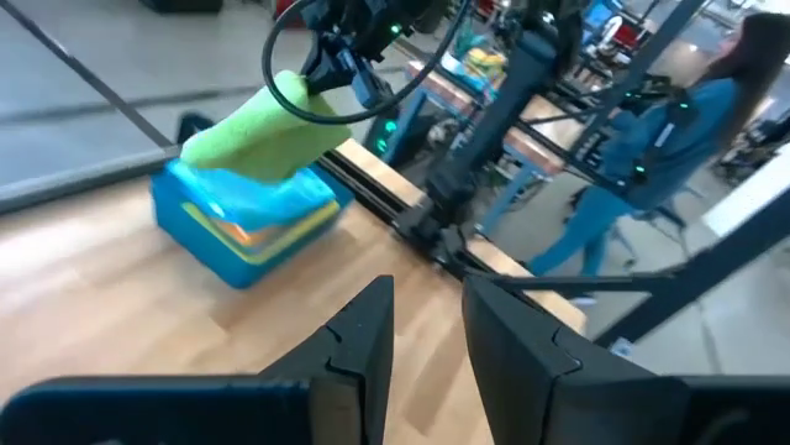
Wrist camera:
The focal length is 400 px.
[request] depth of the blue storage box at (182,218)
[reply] 51.8 centimeters.
